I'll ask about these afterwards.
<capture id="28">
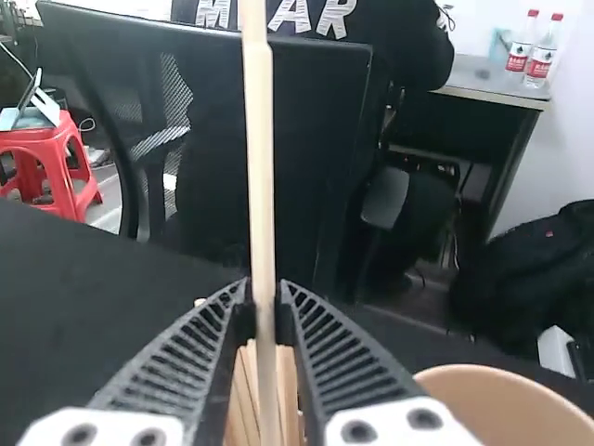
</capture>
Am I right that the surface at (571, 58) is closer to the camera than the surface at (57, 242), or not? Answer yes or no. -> No.
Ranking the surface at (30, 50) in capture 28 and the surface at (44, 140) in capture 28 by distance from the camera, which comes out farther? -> The surface at (30, 50) in capture 28.
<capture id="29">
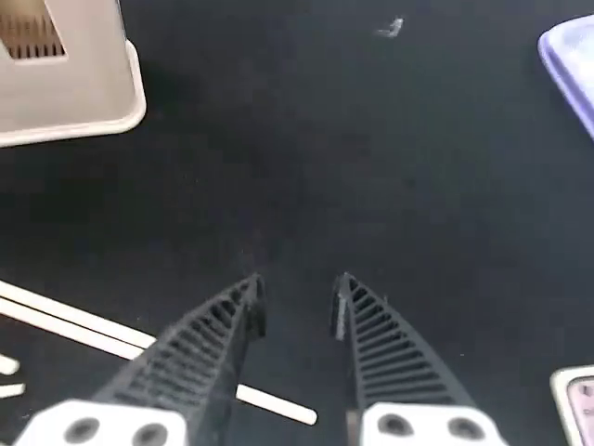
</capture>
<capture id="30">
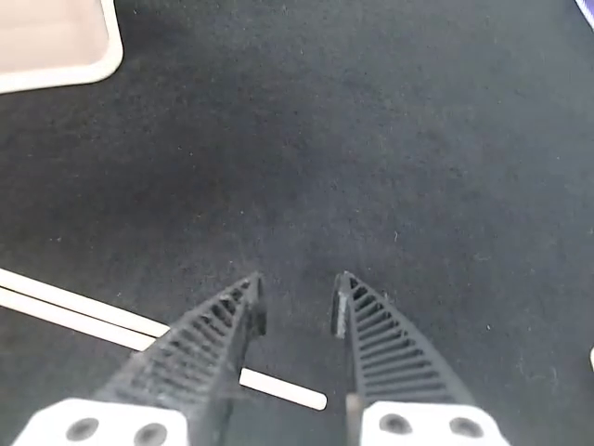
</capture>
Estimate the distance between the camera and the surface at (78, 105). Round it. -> About 19 centimetres.
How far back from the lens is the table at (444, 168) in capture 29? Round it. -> About 25 centimetres.
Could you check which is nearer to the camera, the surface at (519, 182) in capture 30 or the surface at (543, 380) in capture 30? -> The surface at (543, 380) in capture 30.
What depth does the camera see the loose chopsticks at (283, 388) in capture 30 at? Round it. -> About 17 centimetres.
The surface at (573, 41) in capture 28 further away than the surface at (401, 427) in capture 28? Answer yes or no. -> Yes.
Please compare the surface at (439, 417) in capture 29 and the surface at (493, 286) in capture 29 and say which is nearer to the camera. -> The surface at (439, 417) in capture 29.
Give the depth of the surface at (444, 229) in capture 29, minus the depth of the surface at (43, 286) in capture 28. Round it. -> -18 centimetres.
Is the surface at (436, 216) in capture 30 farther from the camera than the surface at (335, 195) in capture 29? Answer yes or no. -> No.
